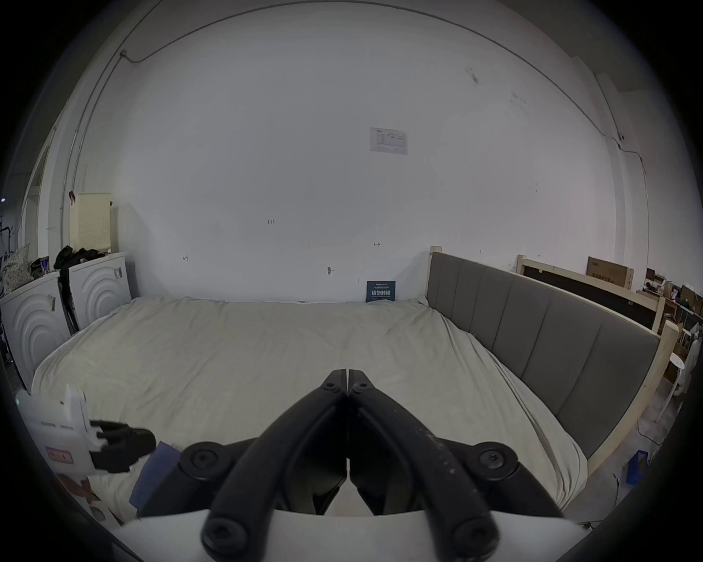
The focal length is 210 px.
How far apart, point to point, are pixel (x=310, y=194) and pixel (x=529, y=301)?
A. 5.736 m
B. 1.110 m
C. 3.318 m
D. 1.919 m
B
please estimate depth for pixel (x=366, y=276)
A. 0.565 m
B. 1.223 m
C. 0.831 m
B
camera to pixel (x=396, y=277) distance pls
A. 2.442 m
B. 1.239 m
B
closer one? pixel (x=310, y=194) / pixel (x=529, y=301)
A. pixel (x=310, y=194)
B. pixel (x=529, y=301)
B
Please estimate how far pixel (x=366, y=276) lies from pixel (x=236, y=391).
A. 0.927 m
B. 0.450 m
A
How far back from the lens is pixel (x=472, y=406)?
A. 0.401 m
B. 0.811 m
A
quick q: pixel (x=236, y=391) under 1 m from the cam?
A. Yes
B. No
A
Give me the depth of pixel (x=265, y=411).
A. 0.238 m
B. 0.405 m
B
